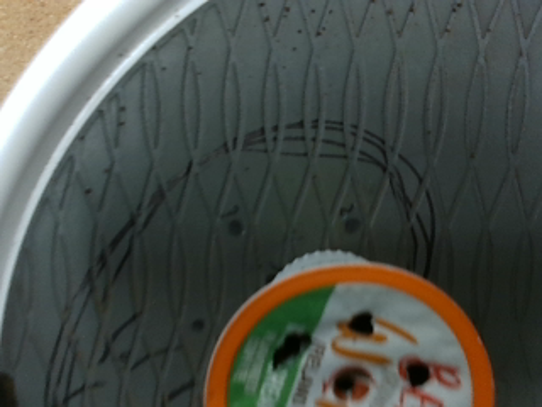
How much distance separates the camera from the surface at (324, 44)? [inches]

Its depth is about 5.0 inches.

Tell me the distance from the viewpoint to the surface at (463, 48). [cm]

Approximately 12.5 centimetres.

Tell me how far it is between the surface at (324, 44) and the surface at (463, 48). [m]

The distance is about 0.033 metres.

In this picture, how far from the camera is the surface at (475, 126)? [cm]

Approximately 12.8 centimetres.

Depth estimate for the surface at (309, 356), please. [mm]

Depth: 94 millimetres.

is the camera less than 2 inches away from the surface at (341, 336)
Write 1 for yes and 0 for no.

0

